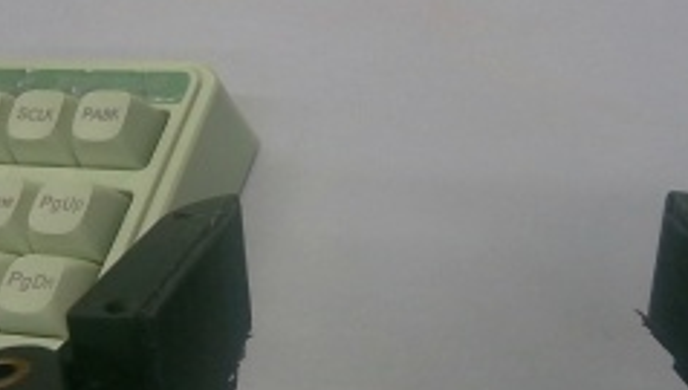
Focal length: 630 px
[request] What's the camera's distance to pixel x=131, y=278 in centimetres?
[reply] 7.8 centimeters
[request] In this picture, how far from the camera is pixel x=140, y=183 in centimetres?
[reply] 16.1 centimeters
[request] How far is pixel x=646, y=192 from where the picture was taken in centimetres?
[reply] 16.6 centimeters
